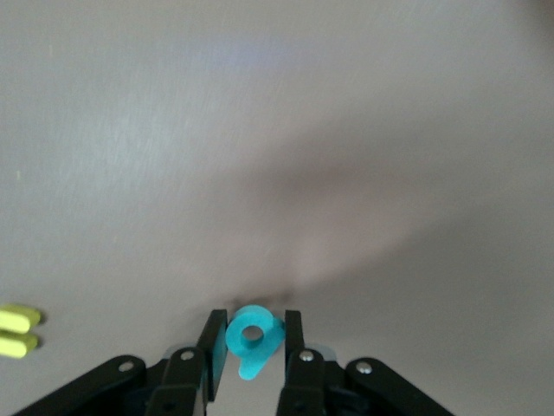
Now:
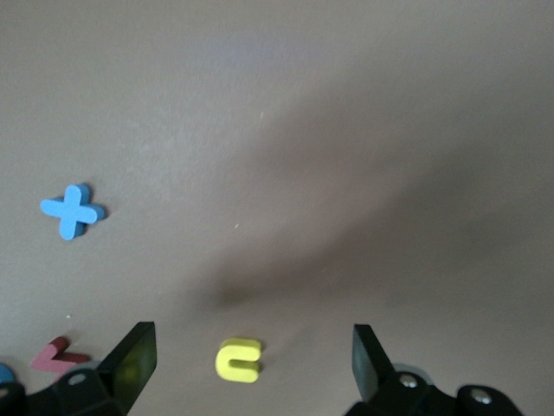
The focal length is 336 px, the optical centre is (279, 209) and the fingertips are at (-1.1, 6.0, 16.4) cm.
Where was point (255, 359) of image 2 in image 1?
[26, 330]
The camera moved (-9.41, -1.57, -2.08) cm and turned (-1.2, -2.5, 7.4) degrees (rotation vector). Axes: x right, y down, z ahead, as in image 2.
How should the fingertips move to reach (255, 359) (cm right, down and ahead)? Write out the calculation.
Same point in image 1: (26, 330)
Lens distortion: small
Without the rotation = (26, 330) rotated by (1.2, 2.5, -7.4) degrees = (66, 348)
Shift in x = 66 − 255 = -189 px
Pixels from centre = 66 − 279 = -213 px
Depth = (focal length × move right − pixels from centre × move ahead) ÷ shift = (336 × (-9.41) − (-213) × (-2.08)) ÷ (-189) = (-3161.76 − 443.04) ÷ (-189) = -3604.8 ÷ (-189) = 19.1 cm
Right of the camera = (x − centre x) × depth ÷ focal length = (255 − 279) × 19.1 ÷ 336 = -1.4 cm
Down from the camera = (y − centre y) × depth ÷ focal length = (359 − 209) × 19.1 ÷ 336 = 8.5 cm
From the fingertips = (right, down, depth) − fingertips = (-1.4, 8.5, 19.1) − (-1.1, 6.0, 16.4) = (-0.3, 2.5, 2.7) cm
If I closed now, would that point be between the fingertips? no
